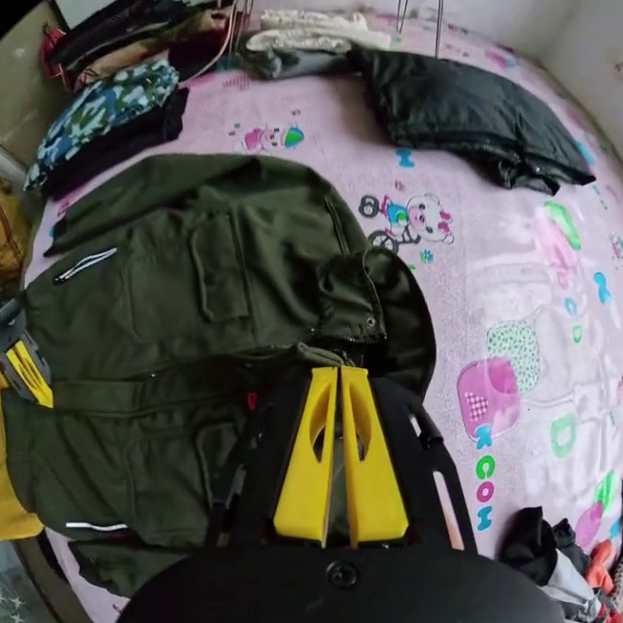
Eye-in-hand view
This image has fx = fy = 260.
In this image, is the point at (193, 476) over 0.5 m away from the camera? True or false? false
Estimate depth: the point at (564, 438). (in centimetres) About 29.4 cm.
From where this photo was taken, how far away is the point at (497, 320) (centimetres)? I'd say 35.1 cm.
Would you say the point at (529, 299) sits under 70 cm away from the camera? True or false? true
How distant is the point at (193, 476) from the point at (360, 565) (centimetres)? Approximately 32.4 cm.
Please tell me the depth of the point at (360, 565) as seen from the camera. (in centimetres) 3.5 cm or so.
